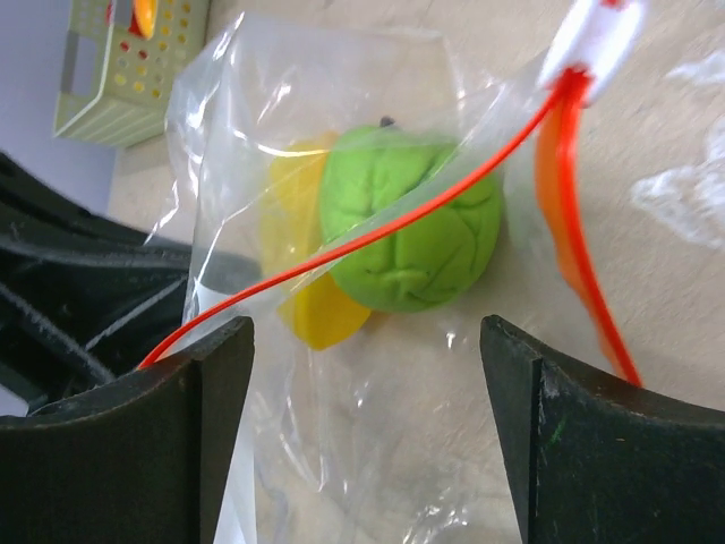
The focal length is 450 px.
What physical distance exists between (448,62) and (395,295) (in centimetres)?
11.9

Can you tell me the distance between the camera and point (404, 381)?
20.5 cm

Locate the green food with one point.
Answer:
(402, 268)

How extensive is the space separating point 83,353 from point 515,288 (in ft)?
0.58

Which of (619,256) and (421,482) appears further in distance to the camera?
(421,482)

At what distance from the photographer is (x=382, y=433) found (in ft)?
0.69

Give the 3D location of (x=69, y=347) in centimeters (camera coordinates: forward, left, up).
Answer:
(18.0, 12.3, -2.8)

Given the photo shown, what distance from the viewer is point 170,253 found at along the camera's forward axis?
0.19m

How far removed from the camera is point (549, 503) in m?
0.10

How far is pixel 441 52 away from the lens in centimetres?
20.8

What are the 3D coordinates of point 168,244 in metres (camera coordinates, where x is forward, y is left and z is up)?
(0.199, 0.091, 0.015)

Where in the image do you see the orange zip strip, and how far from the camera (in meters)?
(374, 238), 0.137 meters

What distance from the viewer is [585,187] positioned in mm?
153

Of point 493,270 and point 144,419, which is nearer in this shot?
point 144,419

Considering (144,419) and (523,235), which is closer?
(144,419)

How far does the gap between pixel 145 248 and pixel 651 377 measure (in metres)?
0.19

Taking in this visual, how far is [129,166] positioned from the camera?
607 millimetres

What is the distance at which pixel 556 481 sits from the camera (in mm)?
91

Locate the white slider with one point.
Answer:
(595, 34)

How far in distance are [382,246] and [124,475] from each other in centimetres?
9.7
